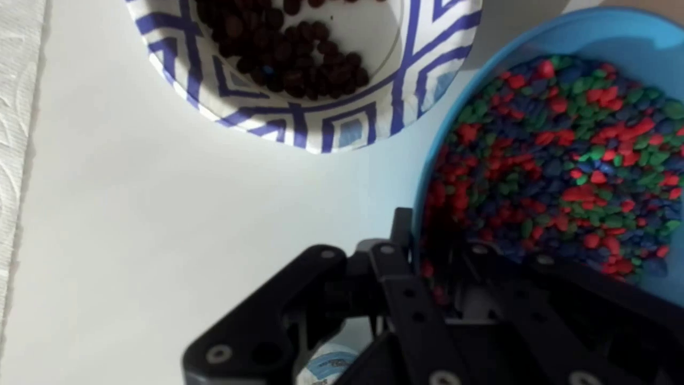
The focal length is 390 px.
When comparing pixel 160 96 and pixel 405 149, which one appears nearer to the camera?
pixel 160 96

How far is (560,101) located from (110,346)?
0.793ft

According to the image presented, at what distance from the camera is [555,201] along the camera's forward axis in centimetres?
18.9

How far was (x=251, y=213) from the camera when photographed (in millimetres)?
200

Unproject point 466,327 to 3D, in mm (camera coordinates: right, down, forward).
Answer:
(29, 32, 94)

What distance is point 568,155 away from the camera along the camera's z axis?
187 mm

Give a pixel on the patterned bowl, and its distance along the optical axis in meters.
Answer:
(312, 123), 0.168 meters

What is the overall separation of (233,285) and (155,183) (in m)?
0.064

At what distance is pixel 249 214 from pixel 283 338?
0.119 metres

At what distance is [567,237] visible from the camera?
0.627 ft

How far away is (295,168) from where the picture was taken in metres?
0.202

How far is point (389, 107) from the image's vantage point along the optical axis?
0.173 metres

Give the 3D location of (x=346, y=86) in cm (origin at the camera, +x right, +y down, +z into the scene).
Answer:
(0.0, -5.3, 19.4)

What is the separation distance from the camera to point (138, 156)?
18.4 centimetres

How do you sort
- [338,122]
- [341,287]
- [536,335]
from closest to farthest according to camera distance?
[536,335] < [341,287] < [338,122]

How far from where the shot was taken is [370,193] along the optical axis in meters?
0.213

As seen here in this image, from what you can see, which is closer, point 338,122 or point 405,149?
point 338,122

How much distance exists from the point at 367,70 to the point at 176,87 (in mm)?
94
